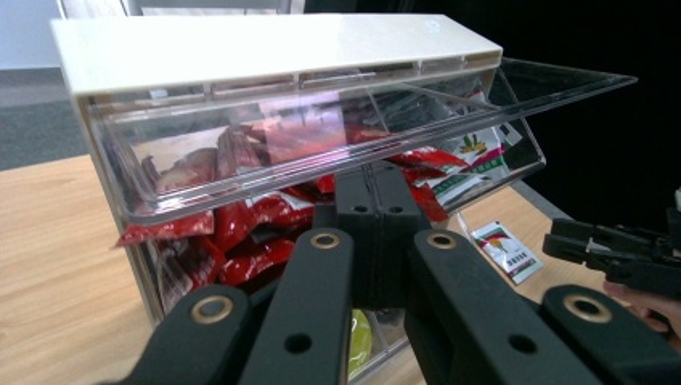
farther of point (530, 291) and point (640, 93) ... point (640, 93)
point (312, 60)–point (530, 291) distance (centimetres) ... 40.5
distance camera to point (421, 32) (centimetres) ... 24.6
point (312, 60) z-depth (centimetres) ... 17.8
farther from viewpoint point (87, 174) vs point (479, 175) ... point (87, 174)
